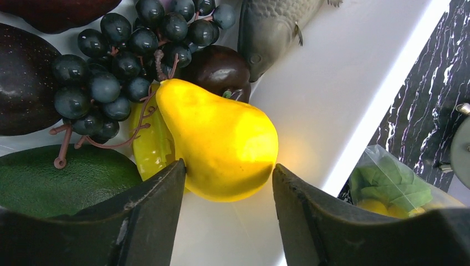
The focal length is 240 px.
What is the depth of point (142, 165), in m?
0.186
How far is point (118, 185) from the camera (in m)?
0.170
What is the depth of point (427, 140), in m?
0.530
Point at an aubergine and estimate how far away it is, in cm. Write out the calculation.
Pixel: (30, 85)
Edge pixels: (30, 33), (30, 132)
Apparent size = 132 − 33 = 99 px
Actual size ≈ 5.6 cm
Distance from the camera = focal length × actual size / apparent size = 240 × 5.6 / 99 = 13.6 cm
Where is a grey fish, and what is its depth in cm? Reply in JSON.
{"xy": [273, 19], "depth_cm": 18.3}
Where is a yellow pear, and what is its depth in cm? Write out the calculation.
Pixel: (222, 130)
Edge pixels: (192, 191), (226, 98)
Apparent size = √((226 − 192)² + (191 − 98)²) = 99 px
Actual size ≈ 6.2 cm
Distance from the camera = focal length × actual size / apparent size = 240 × 6.2 / 99 = 15.0 cm
